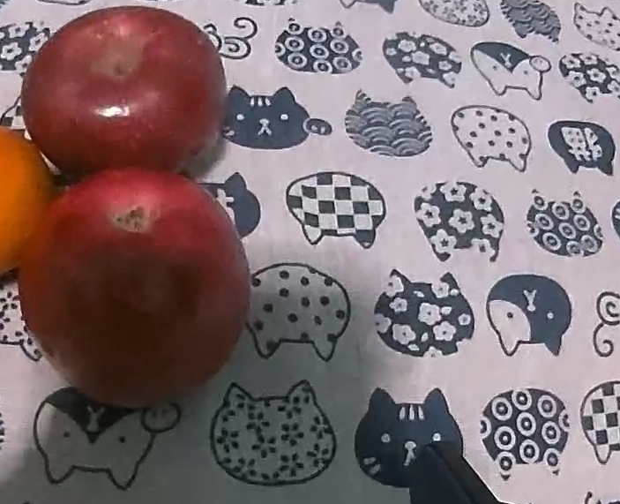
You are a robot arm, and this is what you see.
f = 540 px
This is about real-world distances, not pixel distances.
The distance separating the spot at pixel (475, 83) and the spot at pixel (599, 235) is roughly 9.4 centimeters.
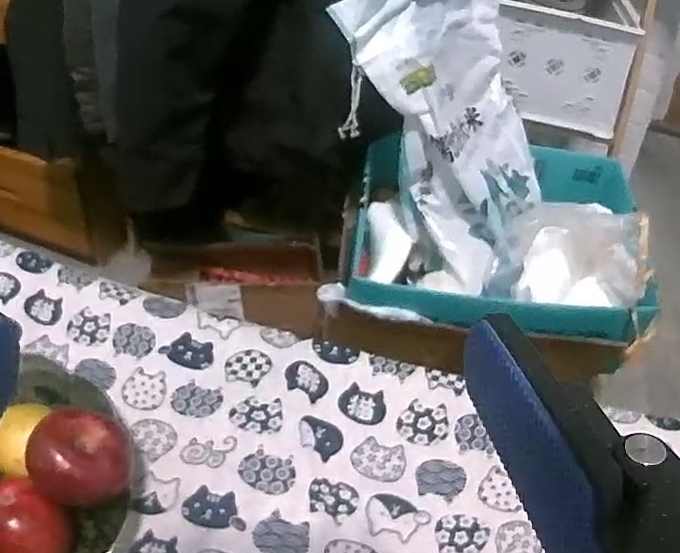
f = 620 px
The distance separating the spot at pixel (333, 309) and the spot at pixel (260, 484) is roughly 26.7 centimeters.
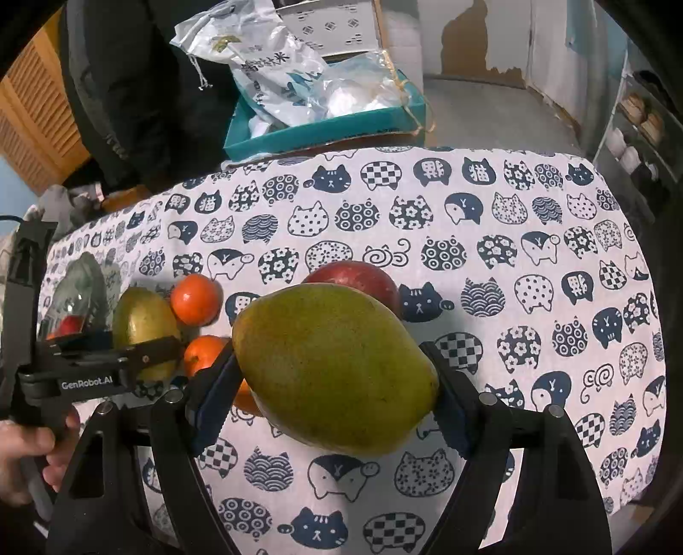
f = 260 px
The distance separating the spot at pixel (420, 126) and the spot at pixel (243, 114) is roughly 36.3 centimeters.
